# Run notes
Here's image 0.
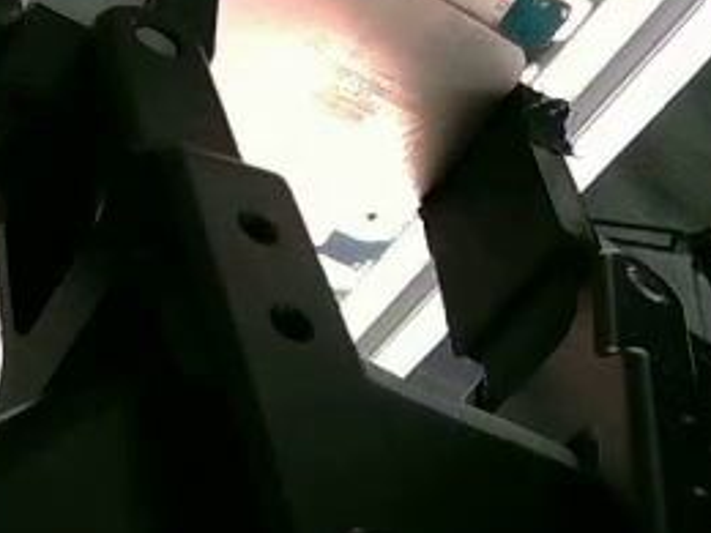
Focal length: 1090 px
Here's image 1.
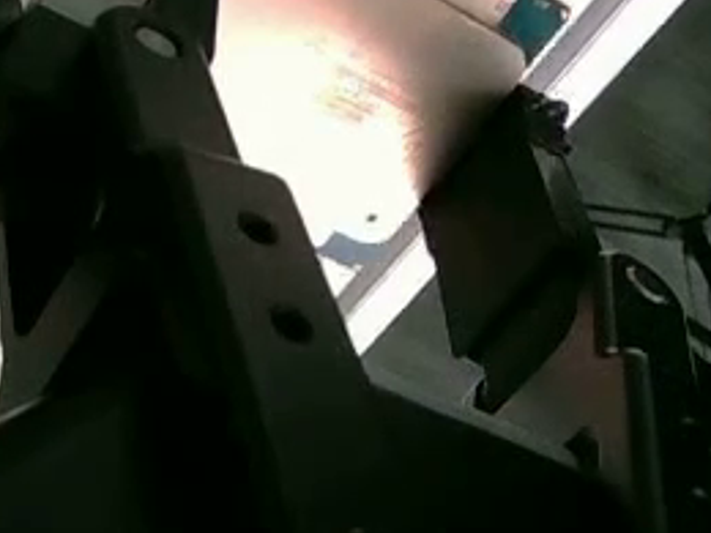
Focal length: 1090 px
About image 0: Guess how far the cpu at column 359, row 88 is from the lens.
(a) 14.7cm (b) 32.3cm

(a)

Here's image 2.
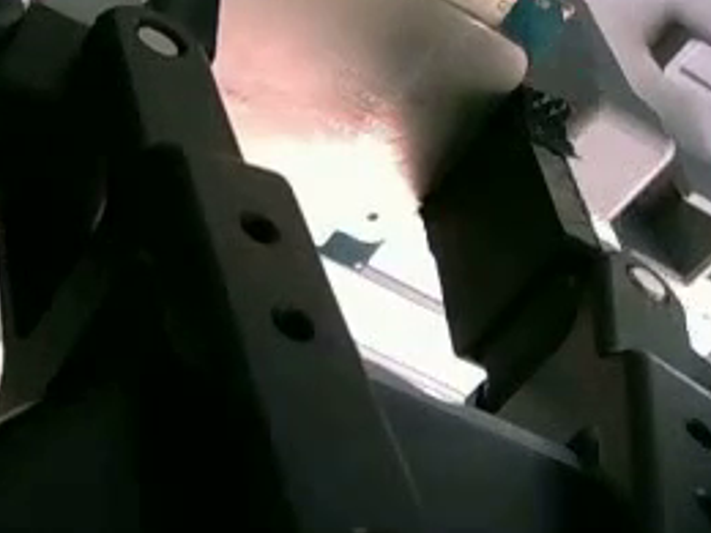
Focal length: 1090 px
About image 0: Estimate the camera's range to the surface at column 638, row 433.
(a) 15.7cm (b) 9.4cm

(b)

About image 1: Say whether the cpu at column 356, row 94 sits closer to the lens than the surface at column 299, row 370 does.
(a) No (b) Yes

(a)

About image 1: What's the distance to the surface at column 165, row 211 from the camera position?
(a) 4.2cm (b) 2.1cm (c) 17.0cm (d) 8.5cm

(d)

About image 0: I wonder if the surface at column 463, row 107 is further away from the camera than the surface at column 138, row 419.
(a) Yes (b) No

(a)

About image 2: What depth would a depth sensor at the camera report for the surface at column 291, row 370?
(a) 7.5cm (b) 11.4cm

(a)

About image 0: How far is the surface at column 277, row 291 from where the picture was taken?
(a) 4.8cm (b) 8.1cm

(b)

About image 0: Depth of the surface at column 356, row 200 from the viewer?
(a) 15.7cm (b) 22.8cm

(a)

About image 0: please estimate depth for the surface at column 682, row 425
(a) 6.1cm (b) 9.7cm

(b)

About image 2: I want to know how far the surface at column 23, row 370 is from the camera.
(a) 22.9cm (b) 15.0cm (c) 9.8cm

(c)

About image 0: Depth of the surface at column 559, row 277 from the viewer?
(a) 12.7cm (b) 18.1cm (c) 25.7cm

(a)

